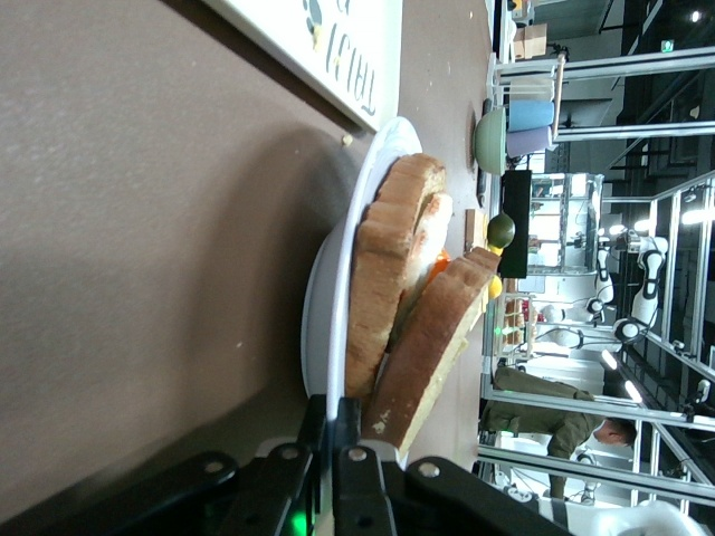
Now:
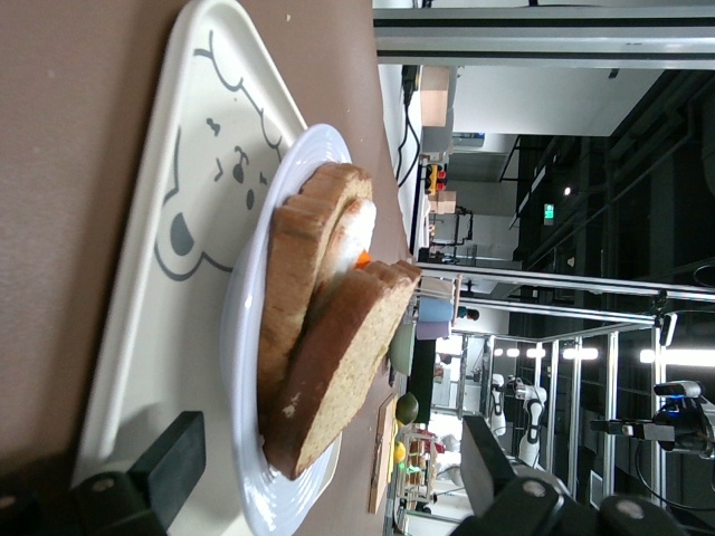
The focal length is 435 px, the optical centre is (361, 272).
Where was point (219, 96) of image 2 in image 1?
out of view
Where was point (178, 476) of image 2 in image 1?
on the gripper
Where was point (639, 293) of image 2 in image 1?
out of view
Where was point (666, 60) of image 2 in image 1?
out of view
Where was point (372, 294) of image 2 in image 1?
moved
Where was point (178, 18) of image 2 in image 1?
out of view
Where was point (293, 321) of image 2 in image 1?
moved
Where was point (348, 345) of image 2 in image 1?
moved
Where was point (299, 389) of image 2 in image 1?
moved
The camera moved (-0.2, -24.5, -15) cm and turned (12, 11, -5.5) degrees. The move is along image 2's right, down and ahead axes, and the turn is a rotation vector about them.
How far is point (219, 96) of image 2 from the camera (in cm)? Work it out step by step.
In image 1: out of view, so can't triangulate
Depth by eye ≈ 18.5 cm
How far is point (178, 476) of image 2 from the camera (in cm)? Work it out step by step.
In image 1: it moves with the camera, so can't triangulate
Depth by eye ≈ 12.9 cm
